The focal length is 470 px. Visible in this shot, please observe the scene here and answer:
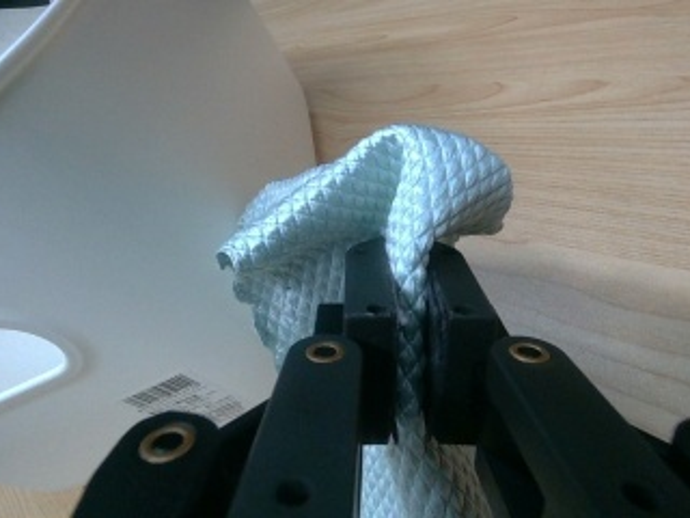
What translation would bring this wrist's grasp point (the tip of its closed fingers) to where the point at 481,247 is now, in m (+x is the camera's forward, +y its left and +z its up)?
(0.084, -0.047, 0.011)

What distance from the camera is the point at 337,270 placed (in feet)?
0.366

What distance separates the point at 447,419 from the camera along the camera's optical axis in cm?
7.9

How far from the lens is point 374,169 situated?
99 millimetres

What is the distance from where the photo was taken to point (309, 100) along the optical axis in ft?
1.116

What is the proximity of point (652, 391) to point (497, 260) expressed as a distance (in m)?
0.072

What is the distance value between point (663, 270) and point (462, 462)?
0.380 feet

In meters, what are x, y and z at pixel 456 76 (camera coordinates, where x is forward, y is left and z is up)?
(0.274, -0.065, 0.107)

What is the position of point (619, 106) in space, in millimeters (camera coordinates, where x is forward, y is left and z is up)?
(205, -122, 68)

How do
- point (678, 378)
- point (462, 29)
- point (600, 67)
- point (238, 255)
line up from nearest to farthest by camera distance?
point (238, 255), point (678, 378), point (600, 67), point (462, 29)

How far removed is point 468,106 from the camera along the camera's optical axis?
25.3cm

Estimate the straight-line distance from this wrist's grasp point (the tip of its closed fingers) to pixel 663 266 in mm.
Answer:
108

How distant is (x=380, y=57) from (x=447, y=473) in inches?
11.95

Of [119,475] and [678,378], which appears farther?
[678,378]

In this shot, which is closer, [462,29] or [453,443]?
[453,443]

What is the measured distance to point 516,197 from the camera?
0.666 feet

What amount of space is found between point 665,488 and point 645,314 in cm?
12.4

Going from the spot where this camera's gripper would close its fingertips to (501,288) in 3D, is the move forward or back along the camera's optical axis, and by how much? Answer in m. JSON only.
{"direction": "forward", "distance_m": 0.069}

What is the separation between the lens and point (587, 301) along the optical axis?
6.40 inches

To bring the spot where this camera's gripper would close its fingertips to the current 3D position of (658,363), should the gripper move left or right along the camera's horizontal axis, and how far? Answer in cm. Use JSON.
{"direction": "right", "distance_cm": 8.6}

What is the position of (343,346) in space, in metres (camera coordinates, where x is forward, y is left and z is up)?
(0.073, 0.000, -0.014)

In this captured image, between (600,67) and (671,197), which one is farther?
(600,67)

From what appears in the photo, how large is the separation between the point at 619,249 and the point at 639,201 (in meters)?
0.023

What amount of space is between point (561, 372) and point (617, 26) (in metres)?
0.242

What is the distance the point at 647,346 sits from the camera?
14.6cm

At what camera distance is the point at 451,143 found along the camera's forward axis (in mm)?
97

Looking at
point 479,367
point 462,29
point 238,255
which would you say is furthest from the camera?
point 462,29
